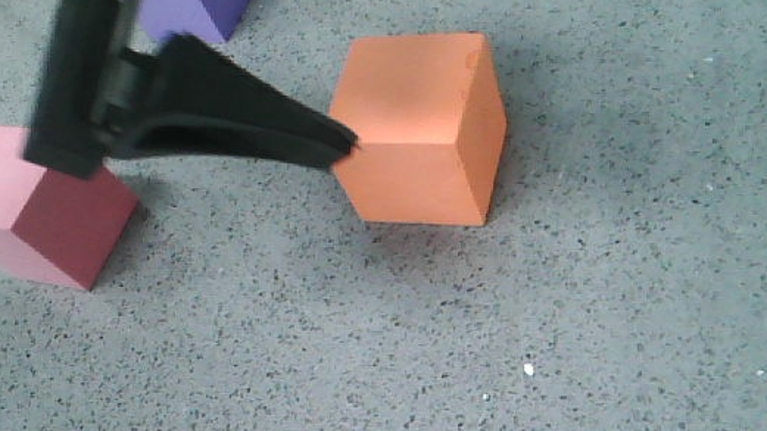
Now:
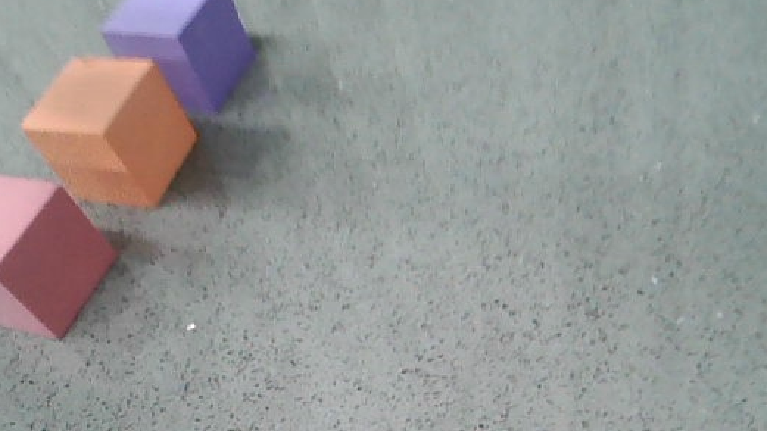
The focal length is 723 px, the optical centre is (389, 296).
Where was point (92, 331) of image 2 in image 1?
[120, 280]
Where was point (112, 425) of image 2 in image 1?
[150, 375]
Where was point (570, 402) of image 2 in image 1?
[623, 325]
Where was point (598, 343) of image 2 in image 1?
[651, 260]
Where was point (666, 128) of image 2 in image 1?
[717, 15]
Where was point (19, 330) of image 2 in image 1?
[48, 283]
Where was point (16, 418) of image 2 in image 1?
[55, 373]
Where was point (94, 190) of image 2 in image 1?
hidden
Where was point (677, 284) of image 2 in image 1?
[736, 190]
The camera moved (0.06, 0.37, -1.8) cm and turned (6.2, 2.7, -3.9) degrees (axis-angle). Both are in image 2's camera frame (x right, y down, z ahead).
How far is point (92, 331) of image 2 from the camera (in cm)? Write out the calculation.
Same point in image 1: (120, 280)
Lens distortion: small
With the camera's turn undone = (120, 280) rotated by (-6.2, -2.7, 3.9) degrees = (79, 339)
Disparity in x = 79 - 92 = -13 px
Pixels from centre = 79 - 389 = -310 px
Depth = (focal length * move right - pixels from centre * move ahead) / disparity = (723 * 0.06 - (-310) * (-1.8)) / (-13) = (43.38 - 558) / (-13) = -514.62 / (-13) = 39.6 cm
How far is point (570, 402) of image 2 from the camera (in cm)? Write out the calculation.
Same point in image 1: (623, 325)
Lens distortion: small
With the camera's turn undone = (623, 325) rotated by (-6.2, -2.7, 3.9) degrees = (583, 418)
Disparity in y = 418 - 402 = 16 px
Pixels from centre = 418 - 296 = 122 px
Depth = (focal length * move down - pixels from centre * move ahead) / disparity = (723 * 0.37 - 122 * (-1.8)) / 16 = (267.51 - (-219.6)) / 16 = 487.11 / 16 = 30.4 cm
